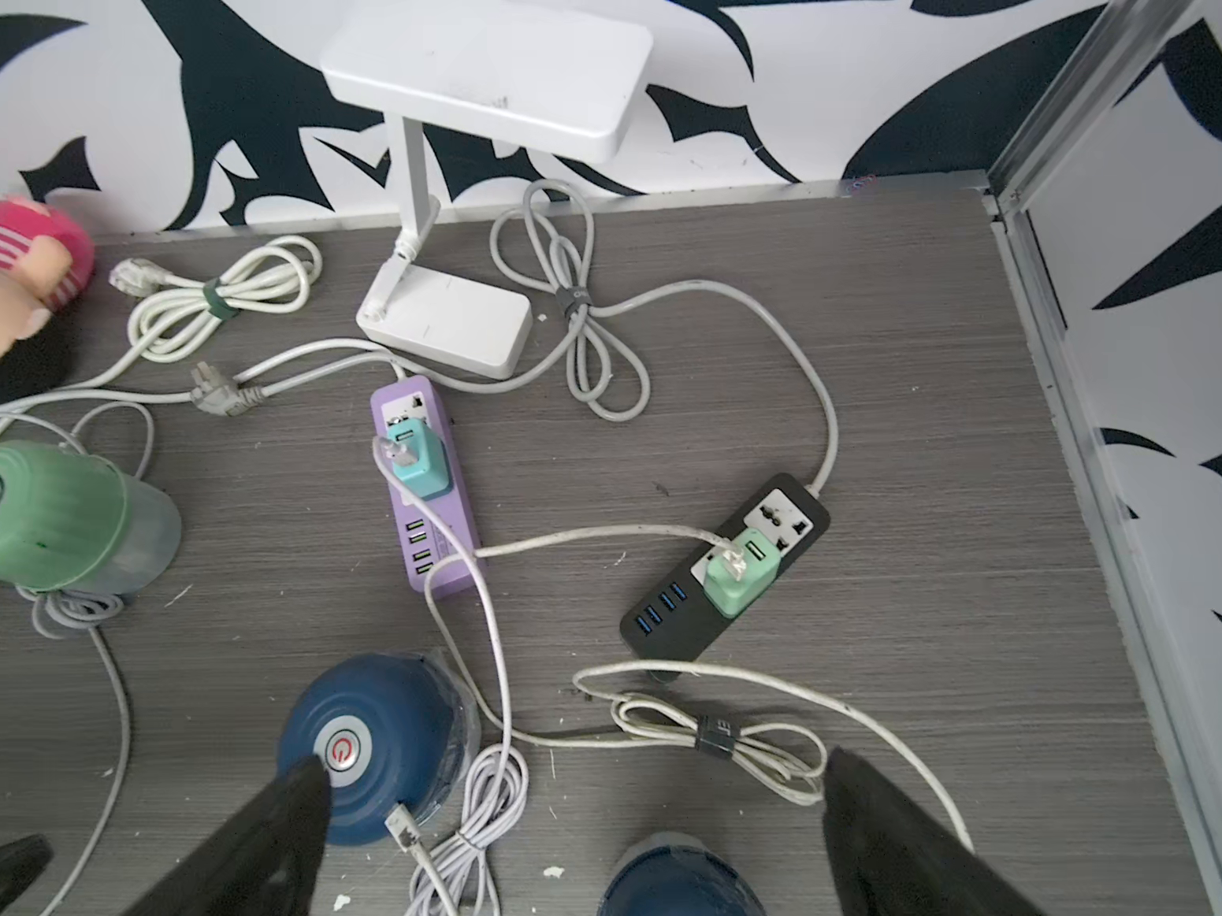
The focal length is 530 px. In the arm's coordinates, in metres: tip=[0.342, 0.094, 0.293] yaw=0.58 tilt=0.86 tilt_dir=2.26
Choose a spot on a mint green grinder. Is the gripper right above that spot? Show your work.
Mint green grinder: pixel (42, 520)
Going straight down, the gripper lands at: (636, 730)
Error right in the picture: about -0.354 m
Error up in the picture: about 0.106 m
Picture right, in the arm's axes = (cos(yaw), sin(yaw)) = (cos(0.58), sin(0.58)) = (0.836, 0.548)
Picture up, in the arm's axes = (-sin(yaw), cos(yaw)) = (-0.548, 0.836)
Move = error right * picture right + error up * picture up = -0.354 * (0.836, 0.548) + 0.106 * (-0.548, 0.836) = (-0.354, -0.105) m
New position = tip + move = (0.342, 0.094) + (-0.354, -0.105) = (-0.012, -0.011) m
Length of the move = sqrt((-0.354)^2 + (-0.105)^2) = 0.369 m
Lined up (within 0.02 m)? 0.369 >= 0.02, so no
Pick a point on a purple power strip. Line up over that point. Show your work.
Purple power strip: pixel (410, 398)
Going straight down, the gripper lands at: (636, 730)
Error right in the picture: about -0.170 m
Error up in the picture: about 0.219 m
Picture right, in the arm's axes = (cos(yaw), sin(yaw)) = (cos(0.58), sin(0.58)) = (0.836, 0.548)
Picture up, in the arm's axes = (-sin(yaw), cos(yaw)) = (-0.548, 0.836)
Move = error right * picture right + error up * picture up = -0.170 * (0.836, 0.548) + 0.219 * (-0.548, 0.836) = (-0.262, 0.090) m
New position = tip + move = (0.342, 0.094) + (-0.262, 0.090) = (0.080, 0.184) m
Length of the move = sqrt((-0.262)^2 + 0.090^2) = 0.277 m
Lined up before moving (within 0.02 m)? 0.277 >= 0.02, so no
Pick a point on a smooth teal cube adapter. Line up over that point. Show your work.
Smooth teal cube adapter: pixel (426, 474)
Going straight down, the gripper lands at: (636, 730)
Error right in the picture: about -0.142 m
Error up in the picture: about 0.152 m
Picture right, in the arm's axes = (cos(yaw), sin(yaw)) = (cos(0.58), sin(0.58)) = (0.836, 0.548)
Picture up, in the arm's axes = (-sin(yaw), cos(yaw)) = (-0.548, 0.836)
Move = error right * picture right + error up * picture up = -0.142 * (0.836, 0.548) + 0.152 * (-0.548, 0.836) = (-0.202, 0.049) m
New position = tip + move = (0.342, 0.094) + (-0.202, 0.049) = (0.140, 0.143) m
Length of the move = sqrt((-0.202)^2 + 0.049^2) = 0.208 m
Lined up before moving (within 0.02 m)? 0.208 >= 0.02, so no
